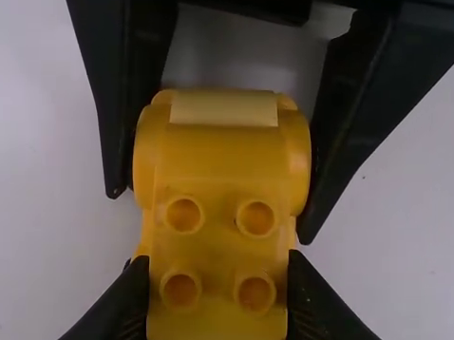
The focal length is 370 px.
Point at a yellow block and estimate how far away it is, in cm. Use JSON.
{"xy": [221, 157], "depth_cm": 8.8}
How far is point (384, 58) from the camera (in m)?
0.09
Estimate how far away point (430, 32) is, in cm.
8.4
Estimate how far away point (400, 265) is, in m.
0.14
